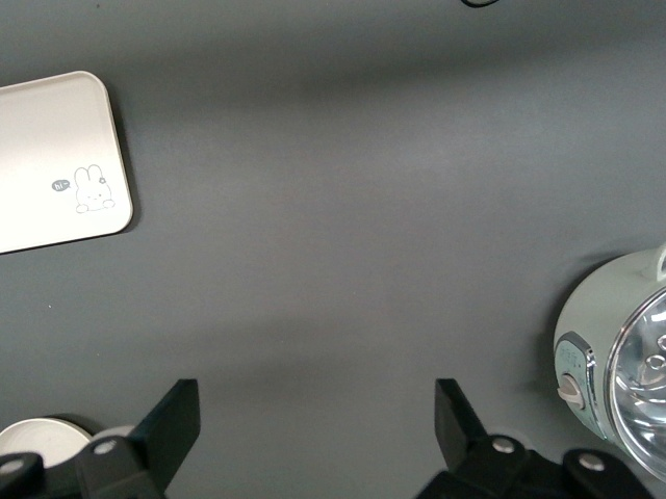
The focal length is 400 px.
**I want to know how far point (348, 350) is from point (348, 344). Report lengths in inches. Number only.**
0.4

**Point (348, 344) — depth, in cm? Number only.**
56.3

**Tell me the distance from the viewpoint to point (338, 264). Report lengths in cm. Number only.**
55.1

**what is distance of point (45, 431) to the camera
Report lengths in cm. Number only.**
61.4

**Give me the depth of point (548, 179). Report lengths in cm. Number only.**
51.4

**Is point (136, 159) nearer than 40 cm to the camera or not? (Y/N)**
N

